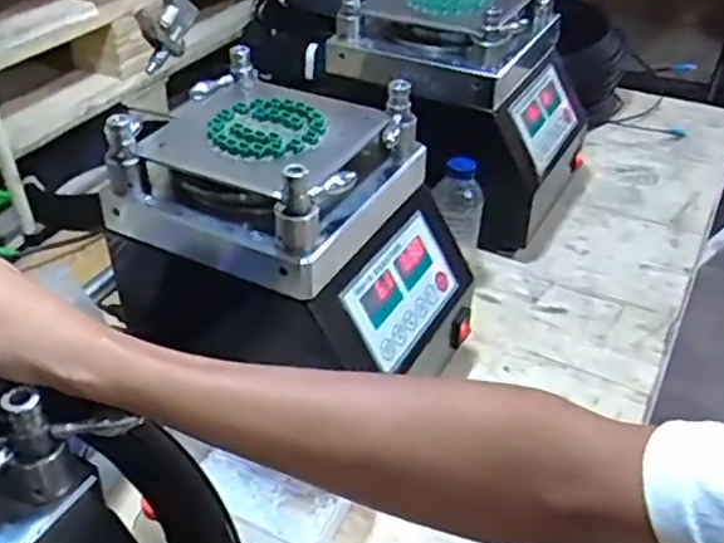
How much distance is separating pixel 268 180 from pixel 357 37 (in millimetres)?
408

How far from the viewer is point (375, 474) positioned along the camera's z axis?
398 millimetres

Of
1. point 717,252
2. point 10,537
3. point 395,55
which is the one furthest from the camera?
point 717,252

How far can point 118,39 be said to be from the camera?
1170mm

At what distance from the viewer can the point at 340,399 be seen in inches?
16.02

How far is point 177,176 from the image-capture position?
64.8 cm

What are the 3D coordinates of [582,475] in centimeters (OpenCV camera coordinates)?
(10.3, 9.6, 37.7)

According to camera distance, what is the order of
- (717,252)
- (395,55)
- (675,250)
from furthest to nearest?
(717,252), (675,250), (395,55)

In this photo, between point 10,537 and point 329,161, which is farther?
point 329,161

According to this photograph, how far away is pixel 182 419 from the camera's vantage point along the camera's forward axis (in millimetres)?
397

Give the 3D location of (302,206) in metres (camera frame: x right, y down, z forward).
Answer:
(-0.046, -0.049, 0.590)

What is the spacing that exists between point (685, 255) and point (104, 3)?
2.948ft

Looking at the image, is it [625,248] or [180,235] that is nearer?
[180,235]

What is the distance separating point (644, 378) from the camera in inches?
33.84

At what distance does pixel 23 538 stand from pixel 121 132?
0.359 meters

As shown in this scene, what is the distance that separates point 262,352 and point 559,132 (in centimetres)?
53.7

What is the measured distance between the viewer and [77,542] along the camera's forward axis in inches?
17.02

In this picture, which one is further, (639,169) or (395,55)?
(639,169)

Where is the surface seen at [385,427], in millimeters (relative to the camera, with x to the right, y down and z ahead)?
(12, 80, 401)

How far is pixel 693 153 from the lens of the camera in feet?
4.250

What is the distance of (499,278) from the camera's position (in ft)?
3.234

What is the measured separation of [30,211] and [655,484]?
35.36 inches

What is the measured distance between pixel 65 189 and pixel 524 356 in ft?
2.218
